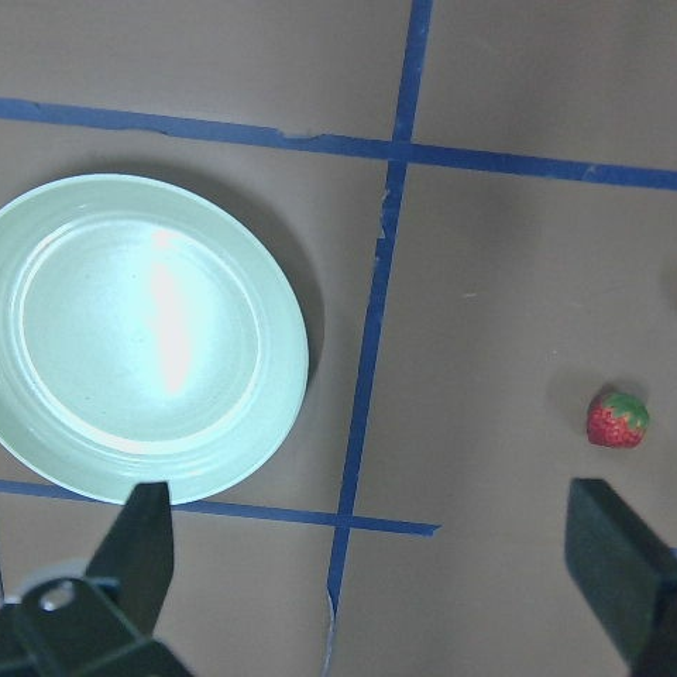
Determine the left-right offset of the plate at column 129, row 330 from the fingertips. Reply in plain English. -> Probably 12.5 centimetres to the left.
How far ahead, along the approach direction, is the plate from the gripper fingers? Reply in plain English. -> 21.8 centimetres ahead.
